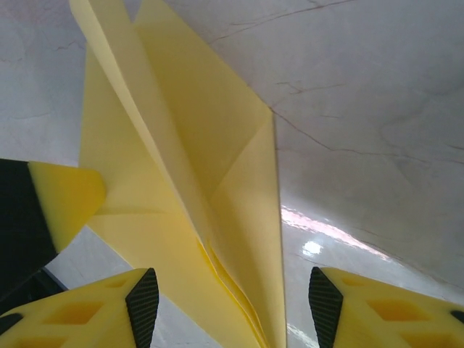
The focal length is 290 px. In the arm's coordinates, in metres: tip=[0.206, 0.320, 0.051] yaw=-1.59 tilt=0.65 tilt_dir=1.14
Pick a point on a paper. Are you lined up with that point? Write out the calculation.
Paper: pixel (177, 134)
Where the gripper would land if lowered vertically: (287, 236)
Offset right in the picture ≈ -0.062 m
Offset up in the picture ≈ 0.044 m
Picture right, in the arm's axes = (cos(yaw), sin(yaw)) = (cos(-1.59), sin(-1.59)) = (-0.019, -1.000)
Picture up, in the arm's axes = (-sin(yaw), cos(yaw)) = (1.000, -0.019)
Move = offset right × picture right + offset up × picture up = -0.062 × (-0.019, -1.000) + 0.044 × (1.000, -0.019) = (0.045, 0.061) m
Goal = tip + move = (0.206, 0.320) + (0.045, 0.061) = (0.251, 0.381) m
Length of the move = √(0.045² + 0.061²) = 0.076 m
Lined up (within 0.02 m)? 0.076 ≥ 0.02, so no
